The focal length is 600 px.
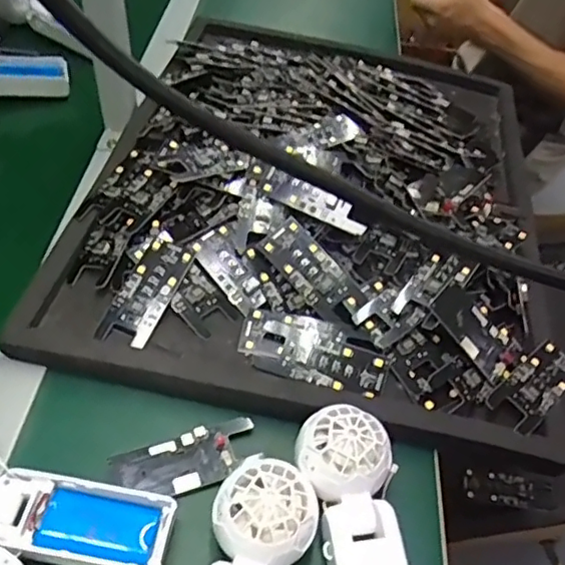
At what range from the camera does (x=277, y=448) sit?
43.4cm

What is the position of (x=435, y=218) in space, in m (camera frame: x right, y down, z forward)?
(0.133, -0.055, 0.514)

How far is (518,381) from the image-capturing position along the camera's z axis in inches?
18.28

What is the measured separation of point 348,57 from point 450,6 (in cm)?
20.6

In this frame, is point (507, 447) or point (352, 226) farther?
point (352, 226)

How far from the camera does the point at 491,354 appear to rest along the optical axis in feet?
1.540

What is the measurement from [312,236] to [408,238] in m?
0.083

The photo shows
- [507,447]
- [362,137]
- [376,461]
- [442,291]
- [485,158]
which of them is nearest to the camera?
[376,461]

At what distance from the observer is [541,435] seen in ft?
1.424

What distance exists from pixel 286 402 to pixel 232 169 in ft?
0.719

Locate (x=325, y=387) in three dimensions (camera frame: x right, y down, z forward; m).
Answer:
(0.032, 0.079, 0.450)

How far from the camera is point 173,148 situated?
0.548 m

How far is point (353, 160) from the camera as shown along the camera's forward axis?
538 mm

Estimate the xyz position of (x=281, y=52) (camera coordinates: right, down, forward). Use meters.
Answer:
(0.000, -0.291, 0.762)

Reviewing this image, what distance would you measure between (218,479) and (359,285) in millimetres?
197

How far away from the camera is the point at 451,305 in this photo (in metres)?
0.470

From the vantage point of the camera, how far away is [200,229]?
517mm

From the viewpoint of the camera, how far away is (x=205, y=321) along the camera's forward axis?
481 mm

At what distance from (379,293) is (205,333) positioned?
0.146 m

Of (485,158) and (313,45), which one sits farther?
(313,45)

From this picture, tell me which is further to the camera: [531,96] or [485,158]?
[531,96]

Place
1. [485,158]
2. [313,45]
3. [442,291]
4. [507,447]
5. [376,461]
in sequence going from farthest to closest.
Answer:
[313,45], [485,158], [442,291], [507,447], [376,461]

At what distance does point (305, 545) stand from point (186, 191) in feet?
1.013
